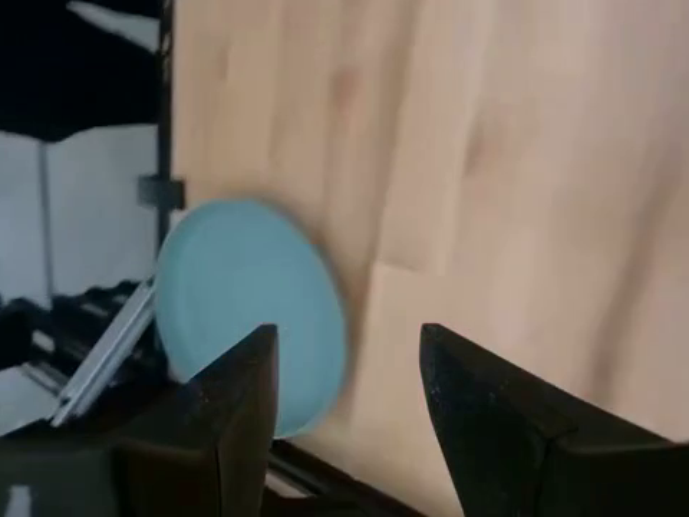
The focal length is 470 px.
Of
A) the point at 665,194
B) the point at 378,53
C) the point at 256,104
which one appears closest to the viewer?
the point at 665,194

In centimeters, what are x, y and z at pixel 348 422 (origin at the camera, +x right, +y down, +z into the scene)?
(0.2, 11.8, 33.2)

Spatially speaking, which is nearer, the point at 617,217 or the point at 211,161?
the point at 617,217

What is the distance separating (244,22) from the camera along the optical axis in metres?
0.31

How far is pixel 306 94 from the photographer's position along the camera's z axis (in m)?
0.30

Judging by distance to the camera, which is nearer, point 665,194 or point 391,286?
point 665,194

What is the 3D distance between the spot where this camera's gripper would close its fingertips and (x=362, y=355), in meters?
0.21

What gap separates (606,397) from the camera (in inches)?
9.61

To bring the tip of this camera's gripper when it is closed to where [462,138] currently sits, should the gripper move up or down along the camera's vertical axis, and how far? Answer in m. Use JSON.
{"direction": "up", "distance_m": 0.084}

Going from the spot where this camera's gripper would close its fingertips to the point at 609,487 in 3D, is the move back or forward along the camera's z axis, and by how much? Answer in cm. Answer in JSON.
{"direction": "back", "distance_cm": 5.8}

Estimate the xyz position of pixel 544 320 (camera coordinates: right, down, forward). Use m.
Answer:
(0.106, 0.033, 0.252)

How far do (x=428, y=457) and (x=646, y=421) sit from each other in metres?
0.12

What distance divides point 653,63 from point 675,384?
0.15 metres

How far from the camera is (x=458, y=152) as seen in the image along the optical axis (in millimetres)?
258

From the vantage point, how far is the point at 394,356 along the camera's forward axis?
0.992ft

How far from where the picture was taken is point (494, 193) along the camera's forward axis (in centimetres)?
25.3

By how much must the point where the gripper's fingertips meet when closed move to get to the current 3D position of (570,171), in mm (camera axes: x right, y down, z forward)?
(107, -61, 124)

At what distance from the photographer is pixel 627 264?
229 mm

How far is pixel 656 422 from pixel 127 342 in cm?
37.3

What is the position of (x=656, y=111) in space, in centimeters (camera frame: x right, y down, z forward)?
(13.7, -6.5, 21.3)

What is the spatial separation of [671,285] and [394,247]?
138mm

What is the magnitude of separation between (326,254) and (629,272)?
171 millimetres

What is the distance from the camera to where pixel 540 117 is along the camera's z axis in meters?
0.23

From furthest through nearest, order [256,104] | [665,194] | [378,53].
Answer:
[256,104] > [378,53] > [665,194]

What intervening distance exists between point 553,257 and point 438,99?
0.10 meters

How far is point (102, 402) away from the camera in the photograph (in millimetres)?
377
